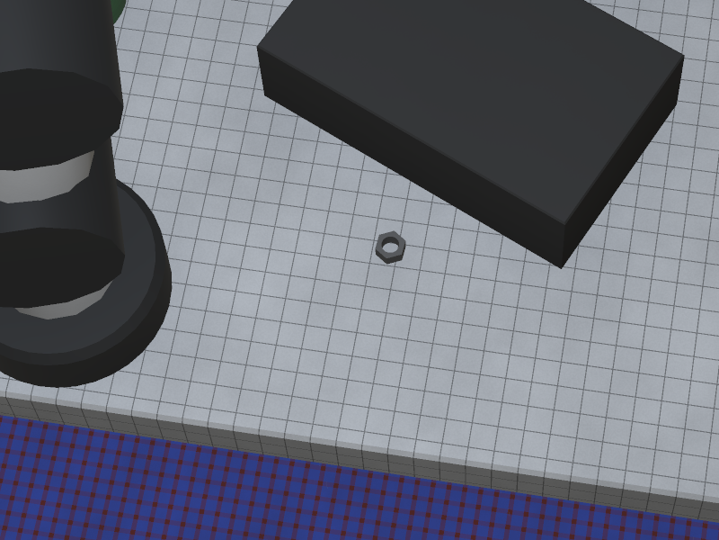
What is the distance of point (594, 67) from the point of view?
43.61 inches

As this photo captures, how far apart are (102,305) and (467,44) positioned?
0.209 meters

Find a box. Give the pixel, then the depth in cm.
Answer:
(482,101), 110.3 cm

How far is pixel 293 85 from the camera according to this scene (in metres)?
1.132

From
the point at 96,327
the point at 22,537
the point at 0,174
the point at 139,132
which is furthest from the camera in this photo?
the point at 22,537

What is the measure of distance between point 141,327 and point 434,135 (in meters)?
0.160

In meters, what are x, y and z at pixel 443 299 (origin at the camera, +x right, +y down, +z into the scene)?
(0.039, 0.014, 1.116)

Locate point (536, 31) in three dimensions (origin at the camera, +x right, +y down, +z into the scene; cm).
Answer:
(8.2, -11.1, 111.7)

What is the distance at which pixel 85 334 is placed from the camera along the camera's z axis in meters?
1.078

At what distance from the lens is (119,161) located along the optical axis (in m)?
1.153

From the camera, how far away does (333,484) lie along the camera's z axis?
203.6 centimetres

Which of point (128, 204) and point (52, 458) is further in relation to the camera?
point (52, 458)

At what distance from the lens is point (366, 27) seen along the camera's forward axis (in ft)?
3.680

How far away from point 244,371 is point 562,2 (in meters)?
0.228

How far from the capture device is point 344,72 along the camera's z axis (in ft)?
3.649

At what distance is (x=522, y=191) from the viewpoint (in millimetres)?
1083

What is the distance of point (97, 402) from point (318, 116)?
0.174m

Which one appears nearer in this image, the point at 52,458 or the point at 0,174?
the point at 0,174
